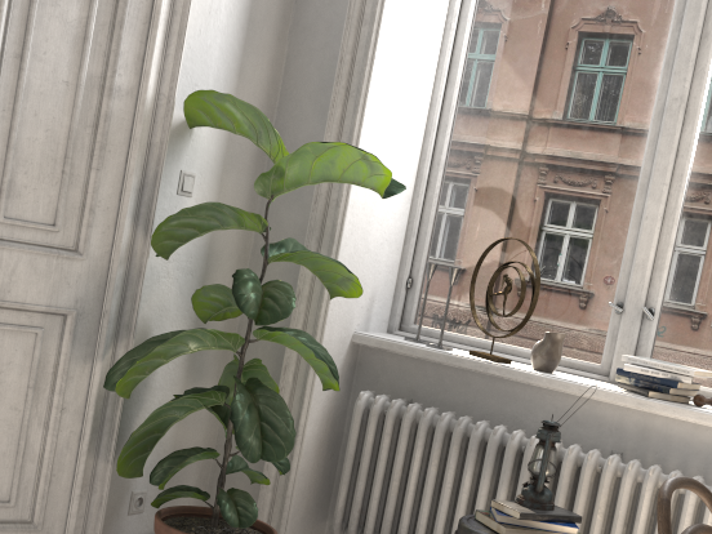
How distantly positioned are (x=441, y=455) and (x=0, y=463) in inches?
56.7

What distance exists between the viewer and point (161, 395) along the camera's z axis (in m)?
3.80

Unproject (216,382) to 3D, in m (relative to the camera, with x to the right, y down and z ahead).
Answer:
(-0.50, 0.41, 4.06)

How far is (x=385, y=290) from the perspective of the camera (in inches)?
168

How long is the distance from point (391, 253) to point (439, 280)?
8.2 inches

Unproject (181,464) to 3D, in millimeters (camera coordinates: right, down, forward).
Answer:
(-525, 595, 3387)

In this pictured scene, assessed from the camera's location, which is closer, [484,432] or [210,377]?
[484,432]

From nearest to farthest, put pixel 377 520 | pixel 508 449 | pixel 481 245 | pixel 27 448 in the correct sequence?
1. pixel 27 448
2. pixel 508 449
3. pixel 377 520
4. pixel 481 245

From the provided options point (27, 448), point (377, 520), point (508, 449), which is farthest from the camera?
point (377, 520)

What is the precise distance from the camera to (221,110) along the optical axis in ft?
11.7

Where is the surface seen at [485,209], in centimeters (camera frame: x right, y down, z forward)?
(47, -21, 423)

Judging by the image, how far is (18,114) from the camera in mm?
3279

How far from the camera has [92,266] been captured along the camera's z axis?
346 centimetres

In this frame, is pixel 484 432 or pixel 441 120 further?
pixel 441 120

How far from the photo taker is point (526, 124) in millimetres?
4184

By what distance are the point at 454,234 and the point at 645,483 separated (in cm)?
124

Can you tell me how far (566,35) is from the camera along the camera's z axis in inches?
163

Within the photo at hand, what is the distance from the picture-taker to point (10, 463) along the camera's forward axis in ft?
11.1

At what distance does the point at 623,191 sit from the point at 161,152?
1581mm

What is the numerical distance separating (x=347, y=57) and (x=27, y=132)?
1164 millimetres

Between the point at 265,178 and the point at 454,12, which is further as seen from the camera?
the point at 454,12

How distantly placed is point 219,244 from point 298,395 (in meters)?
0.59

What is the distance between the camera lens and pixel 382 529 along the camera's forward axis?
3.87m
